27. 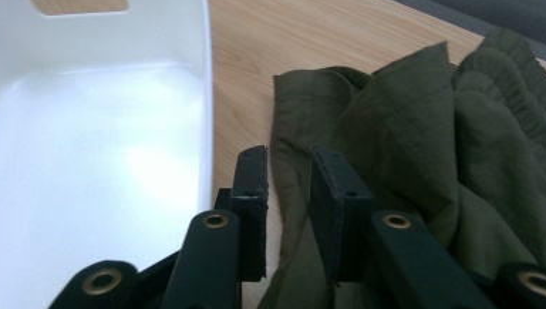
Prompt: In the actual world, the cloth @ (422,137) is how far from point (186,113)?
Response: Roughly 18 cm in a straight line.

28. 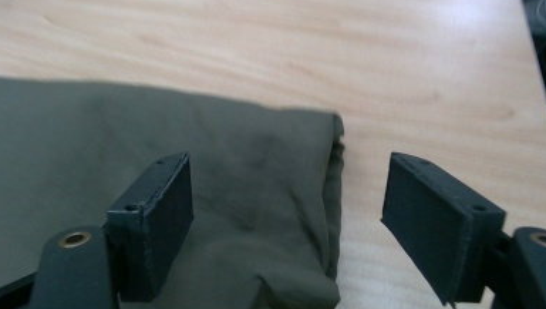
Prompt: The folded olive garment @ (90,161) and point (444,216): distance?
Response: ~10 cm

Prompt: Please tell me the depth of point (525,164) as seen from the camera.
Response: About 17 cm.

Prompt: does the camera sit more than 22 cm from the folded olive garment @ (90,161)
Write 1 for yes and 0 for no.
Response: 0

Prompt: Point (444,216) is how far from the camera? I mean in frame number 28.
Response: 8 cm or so.

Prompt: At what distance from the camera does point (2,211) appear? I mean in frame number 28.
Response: Estimated at 8 cm.

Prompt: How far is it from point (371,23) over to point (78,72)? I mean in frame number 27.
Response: 29 cm or so.

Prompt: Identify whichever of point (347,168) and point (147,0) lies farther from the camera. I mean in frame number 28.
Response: It's point (147,0).

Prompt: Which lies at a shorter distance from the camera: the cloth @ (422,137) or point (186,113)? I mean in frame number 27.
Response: The cloth @ (422,137) is the nearer one.

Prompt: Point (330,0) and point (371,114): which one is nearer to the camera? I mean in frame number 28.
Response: Should be point (371,114).

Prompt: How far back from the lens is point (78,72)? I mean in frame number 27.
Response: It's 28 cm away.

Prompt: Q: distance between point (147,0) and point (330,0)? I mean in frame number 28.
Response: Close to 16 cm.

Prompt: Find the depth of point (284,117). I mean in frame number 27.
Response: The depth is 23 cm.

